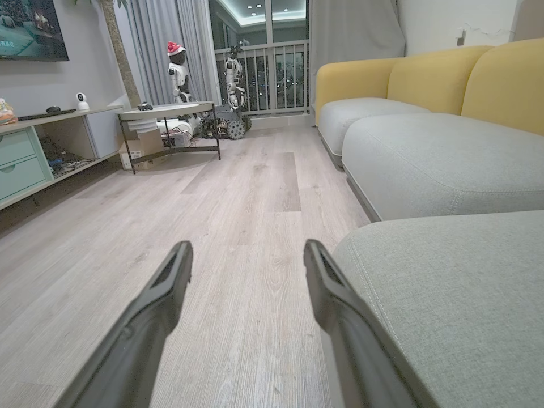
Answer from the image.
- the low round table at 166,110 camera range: 208 centimeters
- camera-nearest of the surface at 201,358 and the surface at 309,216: The surface at 201,358
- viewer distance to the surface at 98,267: 102 centimeters
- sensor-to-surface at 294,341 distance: 70 centimeters
